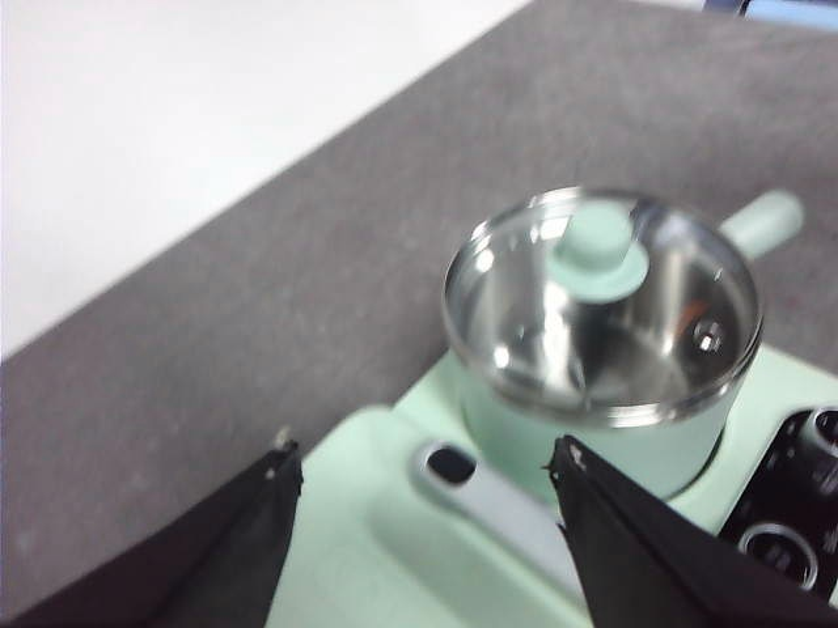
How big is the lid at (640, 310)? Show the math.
Physical size ~ 15.4 cm
Endpoints: (444, 290), (759, 323)
Apparent size = sqrt((759 - 444)**2 + (323 - 290)**2) = 317 px
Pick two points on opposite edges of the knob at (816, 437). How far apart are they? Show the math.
Physical size ~ 4.5 cm
Endpoints: (816, 408), (816, 493)
Apparent size = 493 - 408 = 85 px
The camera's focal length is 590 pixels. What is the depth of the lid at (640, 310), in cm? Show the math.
Depth = focal length * physical size / apparent size = 590 * 15.4 / 317 = 28.7 cm
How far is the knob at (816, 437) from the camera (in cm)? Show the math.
Depth = focal length * physical size / apparent size = 590 * 4.5 / 85 = 31.2 cm
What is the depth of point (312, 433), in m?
0.451
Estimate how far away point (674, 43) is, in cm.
78.5
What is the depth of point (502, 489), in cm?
26.3
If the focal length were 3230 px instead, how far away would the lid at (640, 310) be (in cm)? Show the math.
Depth = focal length * physical size / apparent size = 3230 * 15.4 / 317 = 156.9 cm
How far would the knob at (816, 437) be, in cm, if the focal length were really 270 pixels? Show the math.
Depth = focal length * physical size / apparent size = 270 * 4.5 / 85 = 14.3 cm
